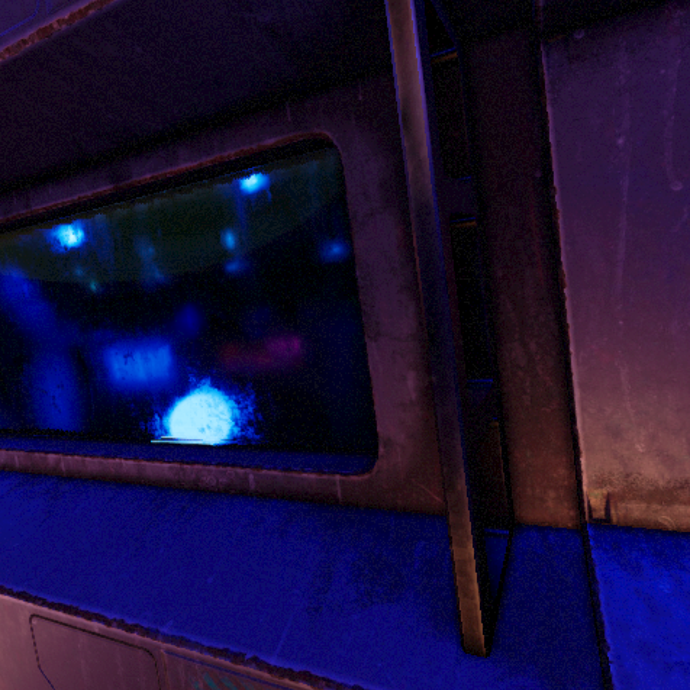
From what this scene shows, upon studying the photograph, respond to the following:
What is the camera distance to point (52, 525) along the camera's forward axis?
1917 mm

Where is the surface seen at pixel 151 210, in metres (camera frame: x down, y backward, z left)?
(-0.60, -1.95, 0.86)

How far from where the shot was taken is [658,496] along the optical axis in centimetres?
121

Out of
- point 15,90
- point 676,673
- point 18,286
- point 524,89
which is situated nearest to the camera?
point 676,673

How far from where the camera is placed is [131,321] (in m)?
2.12

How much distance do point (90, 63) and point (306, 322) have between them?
1.08 meters

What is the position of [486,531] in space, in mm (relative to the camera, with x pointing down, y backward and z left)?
(528, -1415, -400)

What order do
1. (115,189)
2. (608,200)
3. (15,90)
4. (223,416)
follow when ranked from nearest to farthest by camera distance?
(608,200)
(15,90)
(115,189)
(223,416)

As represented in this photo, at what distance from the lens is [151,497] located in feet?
6.38

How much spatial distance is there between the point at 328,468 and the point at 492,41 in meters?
1.42

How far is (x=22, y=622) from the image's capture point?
5.33ft

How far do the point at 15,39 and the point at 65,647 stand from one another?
1.86m

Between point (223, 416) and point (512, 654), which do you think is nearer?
point (512, 654)

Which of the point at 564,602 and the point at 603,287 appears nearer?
the point at 603,287

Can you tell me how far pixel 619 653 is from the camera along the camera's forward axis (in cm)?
100

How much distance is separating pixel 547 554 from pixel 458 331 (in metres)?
0.73

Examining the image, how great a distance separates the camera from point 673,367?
1136mm

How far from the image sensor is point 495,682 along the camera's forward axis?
1109 mm

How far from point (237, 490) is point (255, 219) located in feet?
3.51

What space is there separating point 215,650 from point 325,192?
145cm

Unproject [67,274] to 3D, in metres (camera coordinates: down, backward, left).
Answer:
(-0.36, -2.22, 1.40)

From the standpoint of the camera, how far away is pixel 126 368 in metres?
2.19

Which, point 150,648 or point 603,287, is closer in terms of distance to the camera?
point 603,287
